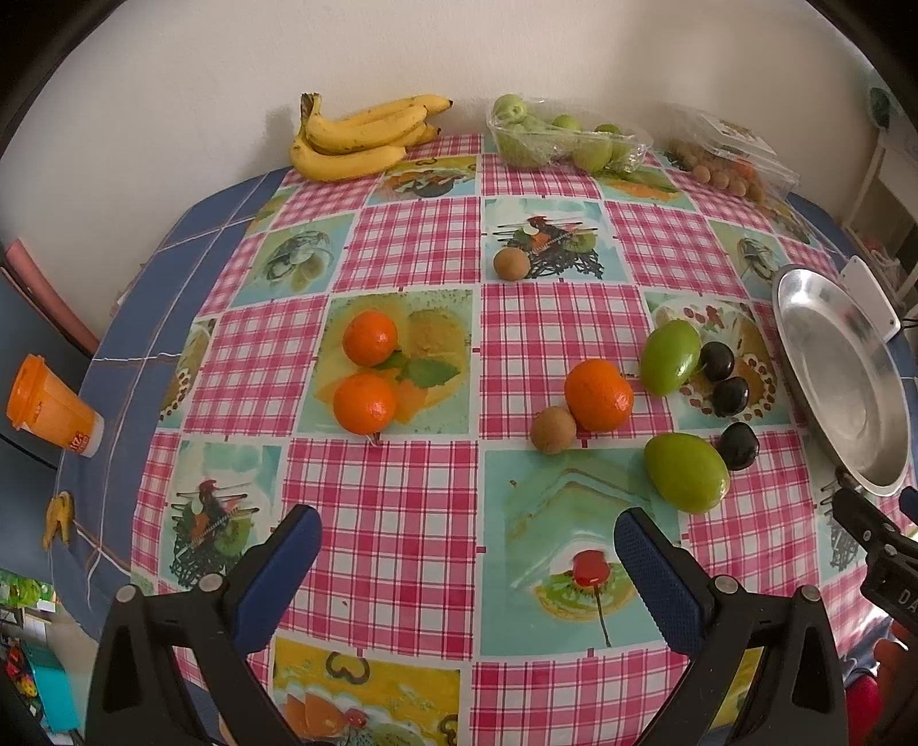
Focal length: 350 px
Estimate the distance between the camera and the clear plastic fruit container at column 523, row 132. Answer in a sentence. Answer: The z-distance from the camera to the clear plastic fruit container at column 523, row 132 is 27 cm.
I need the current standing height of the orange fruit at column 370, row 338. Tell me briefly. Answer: The orange fruit at column 370, row 338 stands 3 cm high.
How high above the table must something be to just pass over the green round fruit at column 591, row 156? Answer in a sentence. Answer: Measured up from the table, the highest point of the green round fruit at column 591, row 156 is at 5 cm.
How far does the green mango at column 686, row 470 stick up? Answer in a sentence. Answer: In this pose, the height of the green mango at column 686, row 470 is 3 cm.
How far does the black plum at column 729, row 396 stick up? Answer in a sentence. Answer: In this pose, the height of the black plum at column 729, row 396 is 2 cm.
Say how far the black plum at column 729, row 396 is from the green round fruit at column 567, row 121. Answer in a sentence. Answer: The actual distance between the black plum at column 729, row 396 and the green round fruit at column 567, row 121 is close to 38 cm.
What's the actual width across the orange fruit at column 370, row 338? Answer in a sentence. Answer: The physical width of the orange fruit at column 370, row 338 comes out to 4 cm.
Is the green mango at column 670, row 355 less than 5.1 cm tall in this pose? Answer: yes
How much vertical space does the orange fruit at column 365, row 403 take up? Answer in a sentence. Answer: As it sits, the orange fruit at column 365, row 403 is 3 cm tall.
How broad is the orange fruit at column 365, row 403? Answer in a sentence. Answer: The width of the orange fruit at column 365, row 403 is 4 cm.
